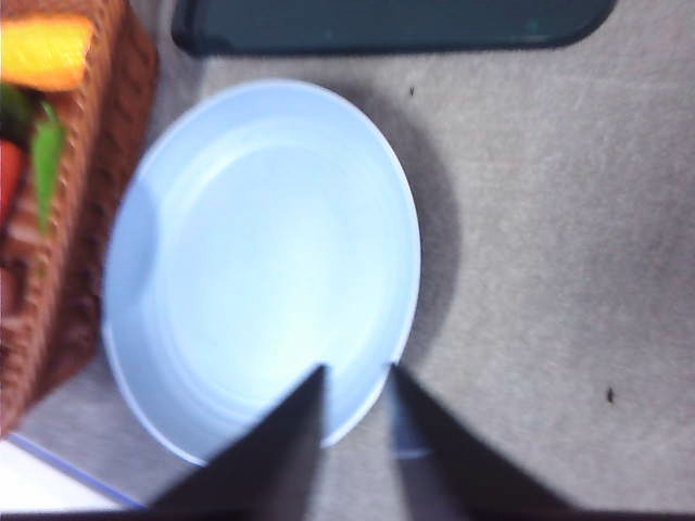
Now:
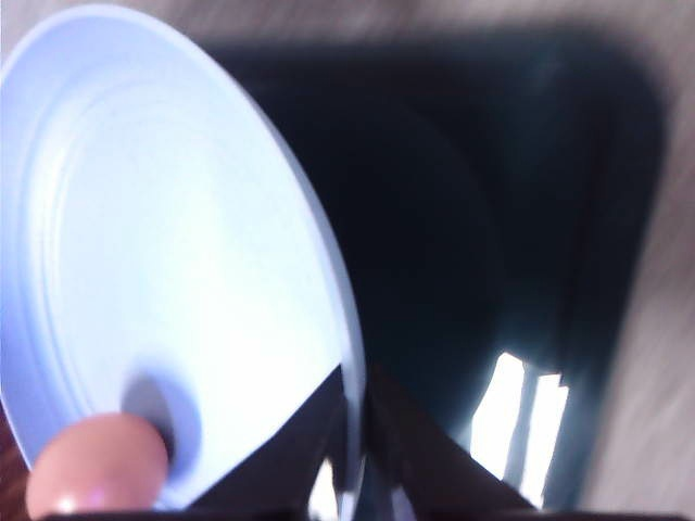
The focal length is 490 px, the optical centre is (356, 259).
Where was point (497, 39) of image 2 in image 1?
out of view
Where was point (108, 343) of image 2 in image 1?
out of view
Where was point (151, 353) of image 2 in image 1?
out of view
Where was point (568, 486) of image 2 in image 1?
out of view
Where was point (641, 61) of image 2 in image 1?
out of view
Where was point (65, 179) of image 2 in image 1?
out of view
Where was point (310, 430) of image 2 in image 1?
on the gripper
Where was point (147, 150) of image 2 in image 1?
out of view
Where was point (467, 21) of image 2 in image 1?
out of view
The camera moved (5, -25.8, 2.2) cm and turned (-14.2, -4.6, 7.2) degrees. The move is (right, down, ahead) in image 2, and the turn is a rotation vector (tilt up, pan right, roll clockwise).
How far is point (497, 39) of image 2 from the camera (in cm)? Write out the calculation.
In image 1: out of view, so can't triangulate
Depth by eye: about 12.8 cm
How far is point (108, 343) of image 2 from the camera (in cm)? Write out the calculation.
In image 1: out of view, so can't triangulate
Depth by eye: about 19.8 cm
